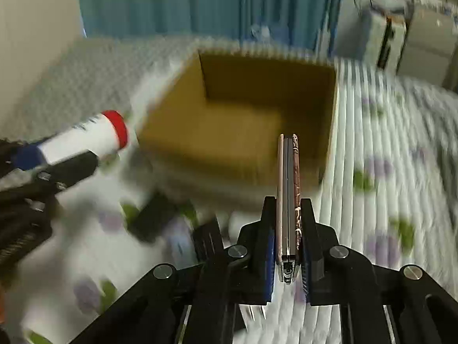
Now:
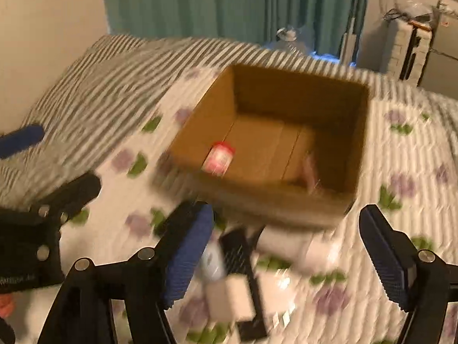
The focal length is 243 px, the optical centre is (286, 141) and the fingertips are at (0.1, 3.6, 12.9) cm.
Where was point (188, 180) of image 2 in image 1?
[159, 167]
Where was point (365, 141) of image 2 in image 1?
[335, 122]
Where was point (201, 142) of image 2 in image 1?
[171, 127]
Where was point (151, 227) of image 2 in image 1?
[124, 222]
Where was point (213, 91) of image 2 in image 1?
[180, 77]
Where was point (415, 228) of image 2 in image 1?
[394, 207]
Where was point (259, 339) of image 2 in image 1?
[237, 332]
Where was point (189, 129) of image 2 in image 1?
[158, 115]
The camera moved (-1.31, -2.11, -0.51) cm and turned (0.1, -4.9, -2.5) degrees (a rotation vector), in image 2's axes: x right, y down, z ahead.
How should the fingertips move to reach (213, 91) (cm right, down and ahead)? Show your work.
Match in image 1: (180, 77)
Lens distortion: too large to triangulate
Depth ≈ 33.6 cm
Right of the camera ≈ -10.7 cm
Down from the camera ≈ -7.3 cm
Offset = (right, down, depth) − fingertips = (-10.7, -7.3, 33.6) − (0.1, 3.6, 12.9) = (-10.8, -10.9, 20.7) cm
Between the fingers? no
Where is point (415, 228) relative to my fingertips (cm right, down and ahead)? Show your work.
Match in image 1: (394, 207)
Lens distortion: too large to triangulate
Depth ≈ 27.4 cm
Right of the camera ≈ 17.1 cm
Down from the camera ≈ 11.5 cm
Offset = (right, down, depth) − fingertips = (17.1, 11.5, 27.4) − (0.1, 3.6, 12.9) = (17.0, 7.9, 14.5) cm
Between the fingers? no
